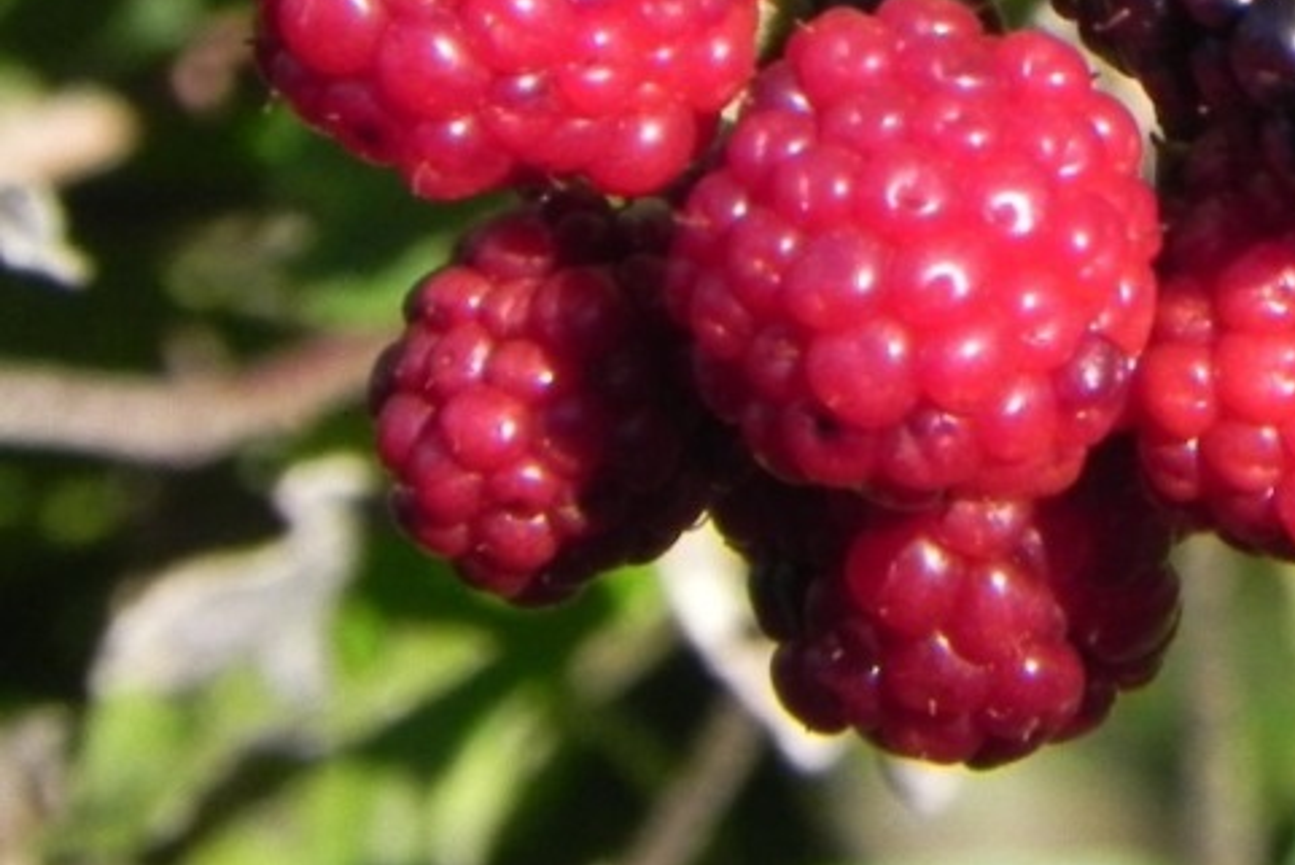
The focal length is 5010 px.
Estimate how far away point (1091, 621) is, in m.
0.133
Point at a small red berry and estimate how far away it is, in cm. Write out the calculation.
Pixel: (959, 610)
Edge pixels: (755, 610), (1175, 610)
Apparent size = 1175 - 755 = 420 px
Actual size ≈ 1.1 cm
Depth = focal length * actual size / apparent size = 5010 * 1.1 / 420 = 13.1 cm
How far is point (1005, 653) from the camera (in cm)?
13.0
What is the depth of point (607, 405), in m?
0.132
